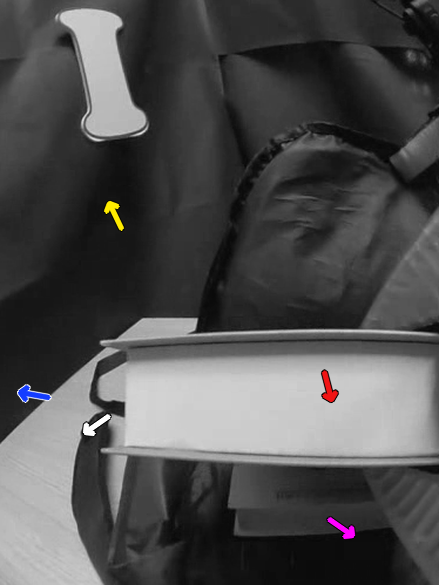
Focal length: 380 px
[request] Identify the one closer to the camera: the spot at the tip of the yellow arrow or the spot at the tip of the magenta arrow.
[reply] spot at the tip of the magenta arrow
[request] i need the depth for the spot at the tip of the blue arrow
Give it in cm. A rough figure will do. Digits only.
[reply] 45
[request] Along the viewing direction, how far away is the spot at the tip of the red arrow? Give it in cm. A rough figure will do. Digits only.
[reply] 10
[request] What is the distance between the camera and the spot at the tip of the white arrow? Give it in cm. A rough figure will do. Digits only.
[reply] 38
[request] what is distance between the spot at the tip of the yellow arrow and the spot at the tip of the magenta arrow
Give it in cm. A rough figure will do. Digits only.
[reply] 60
